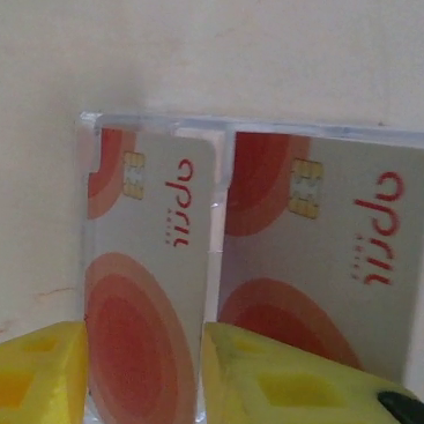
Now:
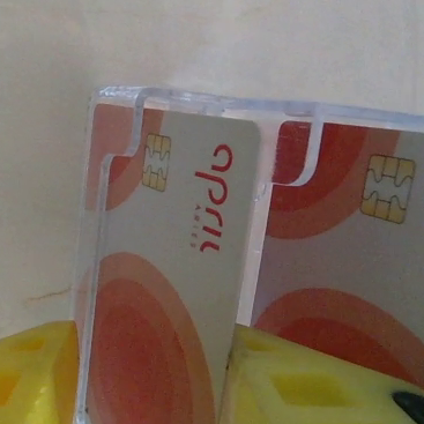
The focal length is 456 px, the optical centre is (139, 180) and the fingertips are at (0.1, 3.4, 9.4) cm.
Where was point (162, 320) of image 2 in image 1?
[149, 309]
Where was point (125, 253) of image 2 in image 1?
[114, 253]
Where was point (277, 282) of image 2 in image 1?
[234, 274]
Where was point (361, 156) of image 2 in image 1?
[285, 161]
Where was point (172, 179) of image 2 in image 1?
[147, 189]
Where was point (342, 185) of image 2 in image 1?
[274, 187]
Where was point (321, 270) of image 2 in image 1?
[266, 260]
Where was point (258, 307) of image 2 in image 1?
[222, 298]
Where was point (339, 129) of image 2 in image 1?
[269, 138]
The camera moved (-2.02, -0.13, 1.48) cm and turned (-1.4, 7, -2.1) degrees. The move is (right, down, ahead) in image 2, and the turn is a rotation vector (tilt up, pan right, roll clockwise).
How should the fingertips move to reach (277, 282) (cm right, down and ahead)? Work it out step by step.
In image 1: (234, 274)
Lens distortion: small
With the camera's turn undone = (234, 274) rotated by (1.4, -7, 2.1) degrees = (174, 263)
Disparity in x = 174 - 277 = -103 px
Pixels from centre = 174 - 139 = 35 px
Depth = (focal length · move right - pixels from centre · move ahead) / disparity = (456 · (-2.02) - 35 · 1.48) / (-103) = (-921.12 - 51.8) / (-103) = -972.92 / (-103) = 9.4 cm
Right of the camera = (x - centre x) · depth / focal length = (277 - 139) · 9.4 / 456 = 2.8 cm
Down from the camera = (y - centre y) · depth / focal length = (282 - 180) · 9.4 / 456 = 2.1 cm
From the fingertips = (right, down, depth) - fingertips = (2.8, 2.1, 9.4) - (0.1, 3.4, 9.4) = (2.7, -1.3, 0.0) cm
Between the fingers? maybe
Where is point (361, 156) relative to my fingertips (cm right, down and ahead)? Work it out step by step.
In image 1: (285, 161)
Lens distortion: small
With the camera's turn undone = (285, 161) rotated by (1.4, -7, 2.1) degrees = (227, 155)
Disparity in x = 227 - 361 = -134 px
Pixels from centre = 227 - 139 = 88 px
Depth = (focal length · move right - pixels from centre · move ahead) / disparity = (456 · (-2.02) - 88 · 1.48) / (-134) = (-921.12 - 130.24) / (-134) = -1051.36 / (-134) = 7.8 cm
Right of the camera = (x - centre x) · depth / focal length = (361 - 139) · 7.8 / 456 = 3.8 cm
Down from the camera = (y - centre y) · depth / focal length = (156 - 180) · 7.8 / 456 = -0.4 cm
From the fingertips = (right, down, depth) - fingertips = (3.8, -0.4, 7.8) - (0.1, 3.4, 9.4) = (3.7, -3.8, -1.6) cm
Between the fingers? no
